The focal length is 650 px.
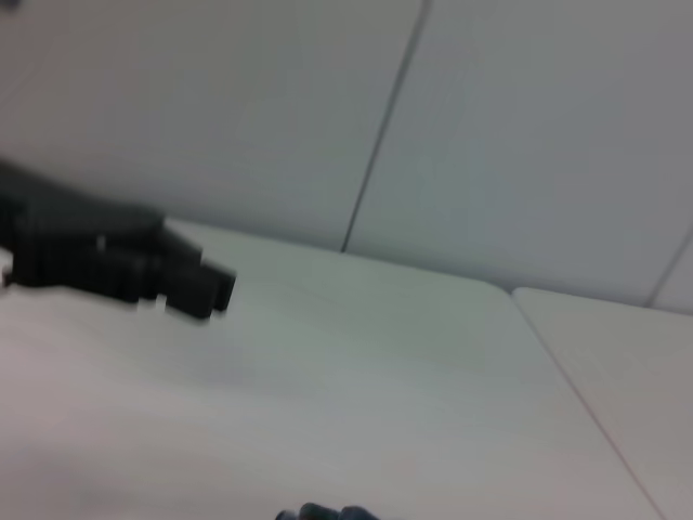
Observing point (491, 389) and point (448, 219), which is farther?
point (448, 219)

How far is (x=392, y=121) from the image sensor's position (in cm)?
62.1

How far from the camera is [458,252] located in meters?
0.714

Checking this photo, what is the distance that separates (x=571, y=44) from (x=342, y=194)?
0.252m

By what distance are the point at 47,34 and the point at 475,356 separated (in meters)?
0.451

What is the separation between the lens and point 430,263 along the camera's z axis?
2.341 feet

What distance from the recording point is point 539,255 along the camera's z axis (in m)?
0.729

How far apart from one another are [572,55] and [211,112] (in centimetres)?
33.5

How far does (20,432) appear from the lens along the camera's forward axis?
1.235 ft

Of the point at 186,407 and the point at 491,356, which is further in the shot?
the point at 491,356

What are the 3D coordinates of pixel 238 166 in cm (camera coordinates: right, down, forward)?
(-10.9, -9.1, 62.3)

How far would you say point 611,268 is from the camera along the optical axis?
2.467 ft

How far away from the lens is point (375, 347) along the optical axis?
55.2 cm

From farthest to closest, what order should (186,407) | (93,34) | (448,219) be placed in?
(448,219), (93,34), (186,407)

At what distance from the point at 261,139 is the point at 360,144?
0.306ft

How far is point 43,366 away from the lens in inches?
16.78

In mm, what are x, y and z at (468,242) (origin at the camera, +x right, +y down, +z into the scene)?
(124, -21, 708)

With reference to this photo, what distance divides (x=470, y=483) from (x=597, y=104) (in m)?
0.393

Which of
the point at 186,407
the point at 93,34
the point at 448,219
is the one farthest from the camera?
the point at 448,219

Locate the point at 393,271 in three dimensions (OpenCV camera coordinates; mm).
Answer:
(42, 10, 683)

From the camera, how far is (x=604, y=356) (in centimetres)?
65.0

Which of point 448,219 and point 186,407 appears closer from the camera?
point 186,407

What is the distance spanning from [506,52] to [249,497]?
1.449 feet
